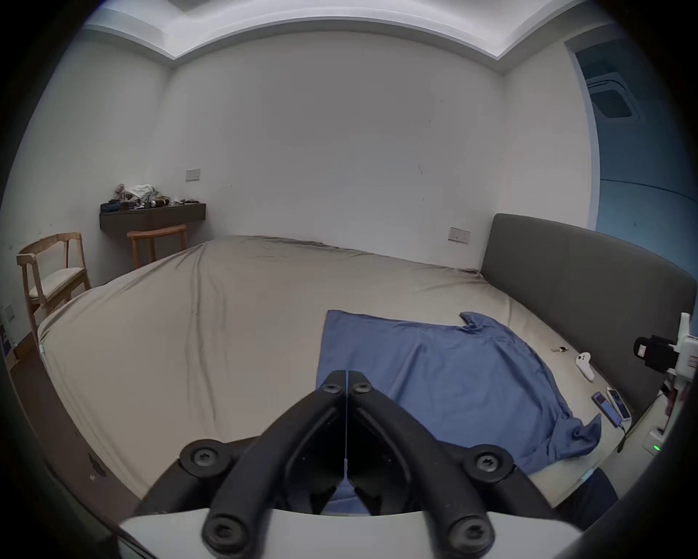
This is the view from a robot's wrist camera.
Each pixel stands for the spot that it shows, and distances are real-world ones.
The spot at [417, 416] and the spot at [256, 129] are 1.787 m apart.
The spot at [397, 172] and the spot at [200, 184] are 1.556 m apart.
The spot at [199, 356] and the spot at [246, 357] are 0.103 m apart.
